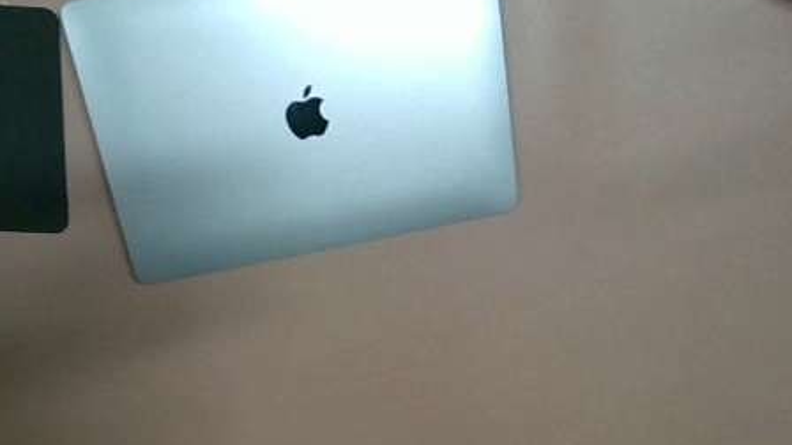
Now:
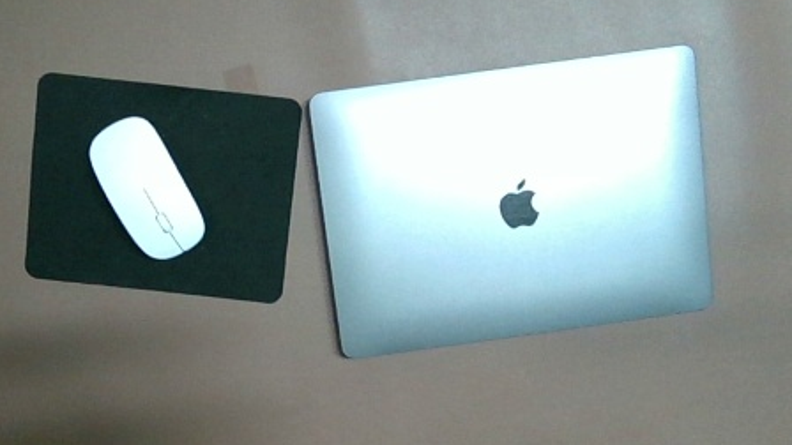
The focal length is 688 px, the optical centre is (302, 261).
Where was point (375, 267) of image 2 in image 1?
[160, 189]
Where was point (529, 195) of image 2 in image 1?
[316, 102]
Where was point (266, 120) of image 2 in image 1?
[18, 35]
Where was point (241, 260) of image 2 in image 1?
[17, 191]
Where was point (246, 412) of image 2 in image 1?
[47, 344]
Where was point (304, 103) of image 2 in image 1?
[58, 12]
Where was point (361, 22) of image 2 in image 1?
out of view
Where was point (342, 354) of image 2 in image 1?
[137, 280]
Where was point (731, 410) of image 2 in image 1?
[540, 308]
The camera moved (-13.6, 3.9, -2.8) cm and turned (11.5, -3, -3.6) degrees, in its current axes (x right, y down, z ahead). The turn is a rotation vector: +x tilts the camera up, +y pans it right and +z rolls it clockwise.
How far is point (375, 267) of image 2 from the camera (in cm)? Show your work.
Same point in image 1: (160, 189)
Lens distortion: small
With the camera's turn undone = (160, 189) rotated by (-11.5, 3, 3.6) degrees = (198, 320)
Parallax in x = 198 - 375 = -177 px
Pixels from centre = 198 - 302 = -104 px
Depth = (focal length · move right - pixels from centre · move ahead) / parallax = (688 · (-13.6) - (-104) · (-2.8)) / (-177) = (-9356.8 - 291.2) / (-177) = -9648 / (-177) = 54.5 cm
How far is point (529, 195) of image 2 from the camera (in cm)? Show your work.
Same point in image 1: (316, 102)
Lens distortion: small
With the camera's turn undone = (316, 102) rotated by (-11.5, 3, 3.6) degrees = (357, 245)
Parallax in x = 357 - 529 = -172 px
Pixels from centre = 357 - 302 = 55 px
Depth = (focal length · move right - pixels from centre · move ahead) / parallax = (688 · (-13.6) - 55 · (-2.8)) / (-172) = (-9356.8 - (-154)) / (-172) = -9202.8 / (-172) = 53.5 cm
